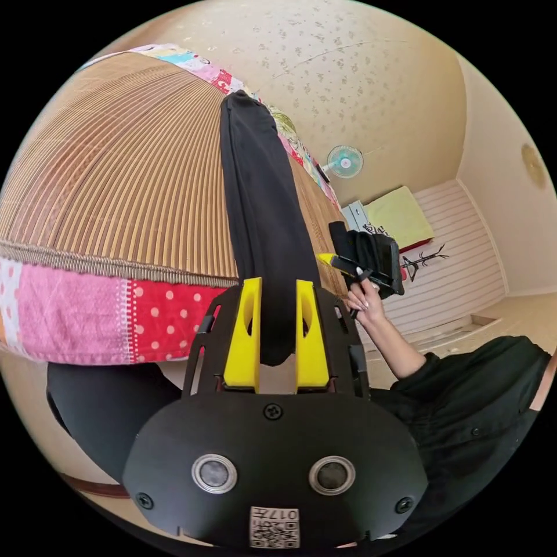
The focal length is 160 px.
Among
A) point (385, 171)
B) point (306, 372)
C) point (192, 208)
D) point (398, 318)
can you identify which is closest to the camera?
point (306, 372)

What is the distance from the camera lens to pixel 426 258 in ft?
7.482

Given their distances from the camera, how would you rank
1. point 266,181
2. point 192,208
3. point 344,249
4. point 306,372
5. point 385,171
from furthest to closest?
point 385,171, point 344,249, point 266,181, point 192,208, point 306,372

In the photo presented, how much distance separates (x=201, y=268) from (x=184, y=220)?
0.250ft

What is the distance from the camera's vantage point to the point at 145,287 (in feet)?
0.463

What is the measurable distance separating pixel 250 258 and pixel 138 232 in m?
0.167

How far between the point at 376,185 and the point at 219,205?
10.186ft

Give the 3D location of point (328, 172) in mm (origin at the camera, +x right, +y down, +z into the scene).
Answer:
(605, -1455, 1772)

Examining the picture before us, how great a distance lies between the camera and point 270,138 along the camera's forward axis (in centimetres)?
45.4

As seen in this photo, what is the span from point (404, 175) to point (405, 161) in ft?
1.082

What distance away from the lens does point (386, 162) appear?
5.844ft

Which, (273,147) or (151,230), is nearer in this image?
(151,230)

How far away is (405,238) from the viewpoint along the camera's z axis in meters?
2.303

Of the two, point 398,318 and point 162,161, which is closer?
point 162,161

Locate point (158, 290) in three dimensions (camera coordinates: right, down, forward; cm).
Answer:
(-13.7, 0.5, 15.4)

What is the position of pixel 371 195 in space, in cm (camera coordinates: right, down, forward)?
(167.7, -167.6, 252.5)

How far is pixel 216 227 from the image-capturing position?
0.243 meters

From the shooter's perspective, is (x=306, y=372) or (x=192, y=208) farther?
(x=192, y=208)

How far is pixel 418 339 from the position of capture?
8.032ft

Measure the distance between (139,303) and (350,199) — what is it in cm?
324.6

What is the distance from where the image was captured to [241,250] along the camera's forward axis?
0.842 feet

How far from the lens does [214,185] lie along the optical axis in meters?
0.263

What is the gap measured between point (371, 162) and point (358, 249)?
2.104 m
